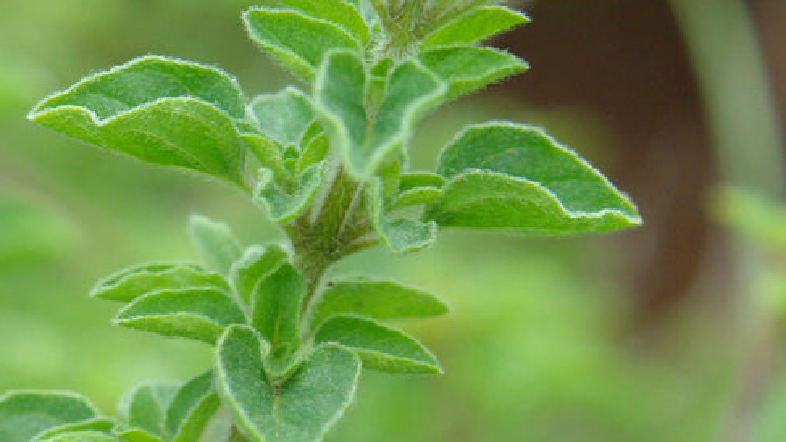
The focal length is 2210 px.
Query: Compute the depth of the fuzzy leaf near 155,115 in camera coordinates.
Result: 17.2 centimetres
